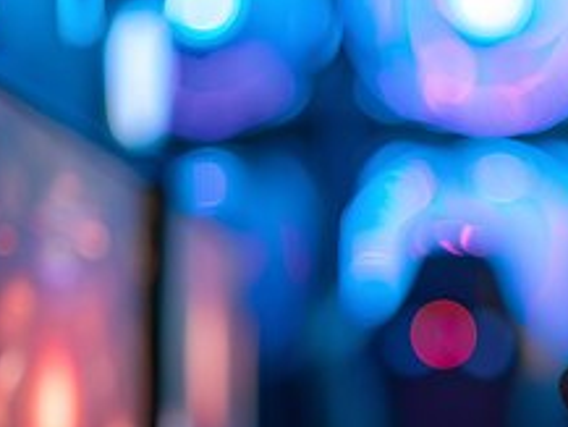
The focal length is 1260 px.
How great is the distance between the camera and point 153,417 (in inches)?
53.4

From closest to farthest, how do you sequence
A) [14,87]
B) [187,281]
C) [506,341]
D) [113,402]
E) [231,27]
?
[14,87], [113,402], [187,281], [506,341], [231,27]

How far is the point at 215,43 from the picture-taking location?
2400 mm

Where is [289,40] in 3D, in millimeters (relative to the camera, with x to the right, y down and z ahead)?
(12, -322, 2391)

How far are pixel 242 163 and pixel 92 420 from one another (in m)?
1.20

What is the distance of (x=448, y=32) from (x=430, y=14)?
5cm

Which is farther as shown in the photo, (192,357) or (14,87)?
(192,357)

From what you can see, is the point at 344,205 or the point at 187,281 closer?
the point at 187,281

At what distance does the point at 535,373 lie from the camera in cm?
207

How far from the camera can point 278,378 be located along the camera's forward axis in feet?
7.41

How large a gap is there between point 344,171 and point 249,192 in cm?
18

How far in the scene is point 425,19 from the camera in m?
2.35

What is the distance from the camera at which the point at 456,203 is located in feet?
7.41

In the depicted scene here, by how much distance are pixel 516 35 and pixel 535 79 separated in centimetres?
9

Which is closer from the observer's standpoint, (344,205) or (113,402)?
(113,402)

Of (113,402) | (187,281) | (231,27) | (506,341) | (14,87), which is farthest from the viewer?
(231,27)

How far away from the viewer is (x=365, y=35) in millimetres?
2361

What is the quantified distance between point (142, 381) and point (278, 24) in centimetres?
120

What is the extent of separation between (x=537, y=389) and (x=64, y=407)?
1.16 metres

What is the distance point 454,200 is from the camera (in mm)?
2263

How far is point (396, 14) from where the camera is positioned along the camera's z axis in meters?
2.36

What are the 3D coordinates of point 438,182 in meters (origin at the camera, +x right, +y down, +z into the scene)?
(0.28, -0.06, 2.28)

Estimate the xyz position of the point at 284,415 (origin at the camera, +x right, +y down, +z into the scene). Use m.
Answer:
(0.00, 0.36, 2.25)
